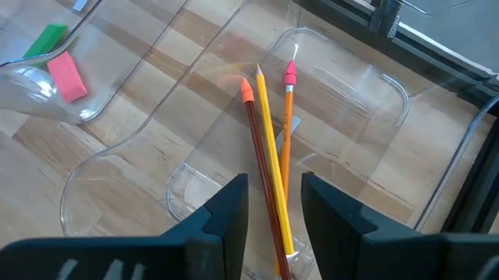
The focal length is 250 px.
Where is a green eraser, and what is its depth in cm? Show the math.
Pixel: (45, 39)
Edges: (33, 56), (60, 24)
Apparent size = sqrt((60 - 33)^2 + (56 - 24)^2) = 42 px
Real size ≈ 4.2 cm
Distance from the camera = focal length * real size / apparent size = 250 * 4.2 / 42 = 25.0 cm
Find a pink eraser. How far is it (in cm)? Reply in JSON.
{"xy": [66, 78], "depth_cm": 24.6}
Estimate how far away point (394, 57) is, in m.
0.258
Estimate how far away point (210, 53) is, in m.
0.261
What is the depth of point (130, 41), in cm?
26.4
